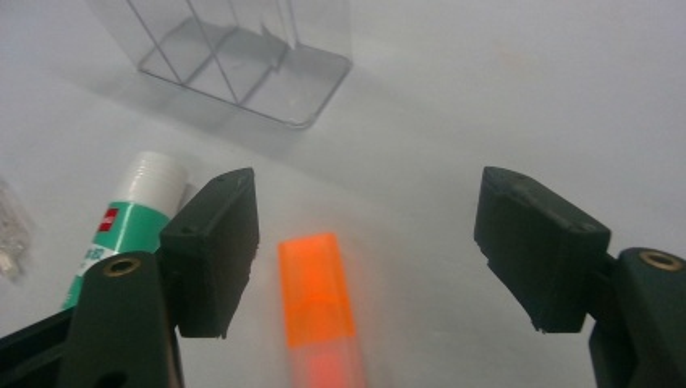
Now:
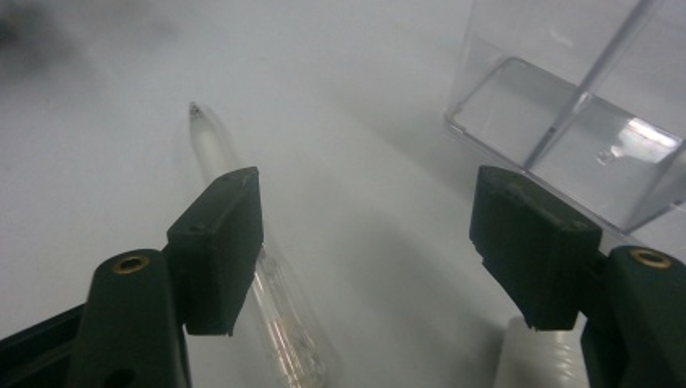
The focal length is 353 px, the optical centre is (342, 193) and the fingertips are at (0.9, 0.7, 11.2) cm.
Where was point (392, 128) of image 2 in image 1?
[95, 82]
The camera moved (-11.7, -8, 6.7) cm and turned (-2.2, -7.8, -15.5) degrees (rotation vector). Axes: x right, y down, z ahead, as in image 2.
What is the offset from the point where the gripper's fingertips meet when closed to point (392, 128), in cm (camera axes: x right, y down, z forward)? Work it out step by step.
In image 1: (95, 82)
Lens distortion: small
Corrected for the turn = (95, 82) rotated by (2.2, 7.8, 15.5) degrees = (194, 23)
Shift in x = 194 - 392 = -198 px
Pixels from centre = 194 - 342 = -148 px
Depth = (focal length * move right - pixels from centre * move ahead) / shift = (353 * (-11.7) - (-148) * 6.7) / (-198) = (-4130.1 - (-991.6)) / (-198) = -3138.5 / (-198) = 15.9 cm
Right of the camera = (x - centre x) * depth / focal length = (392 - 342) * 15.9 / 353 = 2.3 cm
Down from the camera = (y - centre y) * depth / focal length = (128 - 193) * 15.9 / 353 = -2.9 cm
From the fingertips = (right, down, depth) - fingertips = (2.3, -2.9, 15.9) - (0.9, 0.7, 11.2) = (1.4, -3.6, 4.7) cm
Would the fingertips close on that exact spot? no
